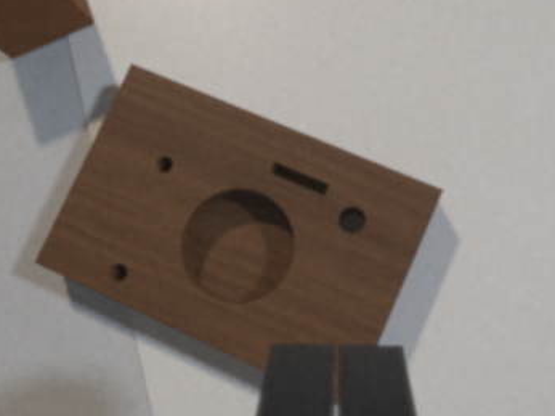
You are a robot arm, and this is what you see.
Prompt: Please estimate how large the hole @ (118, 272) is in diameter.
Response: 0.3 inches

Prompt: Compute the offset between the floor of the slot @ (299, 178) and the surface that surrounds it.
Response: 0.3 inches

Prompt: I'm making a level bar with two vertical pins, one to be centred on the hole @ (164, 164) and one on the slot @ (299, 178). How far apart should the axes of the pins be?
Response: 2.1 inches

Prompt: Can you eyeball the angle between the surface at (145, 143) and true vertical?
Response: 90°

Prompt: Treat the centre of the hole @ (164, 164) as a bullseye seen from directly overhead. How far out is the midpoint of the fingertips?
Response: 4.0 inches

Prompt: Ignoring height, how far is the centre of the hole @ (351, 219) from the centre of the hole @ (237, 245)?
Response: 1.8 inches

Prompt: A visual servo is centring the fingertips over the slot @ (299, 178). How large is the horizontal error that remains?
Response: 2.6 inches

